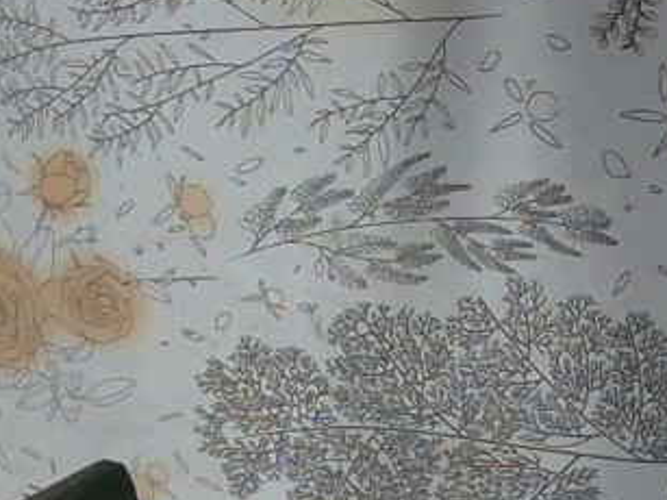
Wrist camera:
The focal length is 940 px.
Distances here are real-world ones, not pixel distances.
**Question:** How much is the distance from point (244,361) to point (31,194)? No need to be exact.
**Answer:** around 8 cm

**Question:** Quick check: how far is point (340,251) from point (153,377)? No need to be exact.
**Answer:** around 8 cm

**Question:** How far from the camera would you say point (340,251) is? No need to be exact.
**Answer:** around 28 cm

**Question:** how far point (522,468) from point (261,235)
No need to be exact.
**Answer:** around 10 cm

